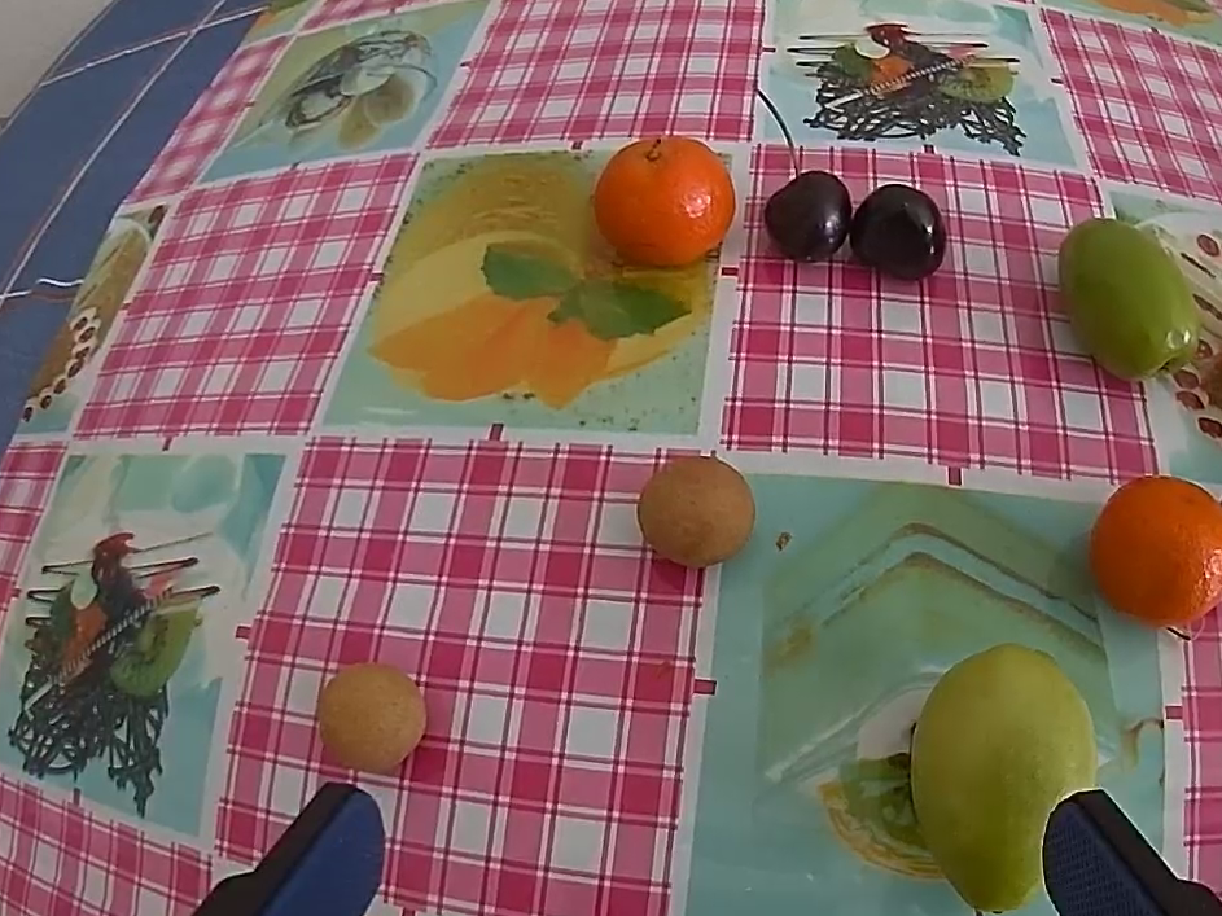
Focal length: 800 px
### If this photo were printed on thin paper and viewed through the back against a light, would the green mango-shaped fruit @ 1121,285 appear to the right or left of the small brown fruit @ 696,513?
left

### Wedging a spacer between the small brown fruit @ 696,513 and the orange @ 1164,548, should it be placed just left or right of the small brown fruit @ 696,513 in the image?
right

### If this photo were printed on thin paper and viewed from the back against a light, which side would the green mango-shaped fruit @ 1121,285 be on, right or left?
left

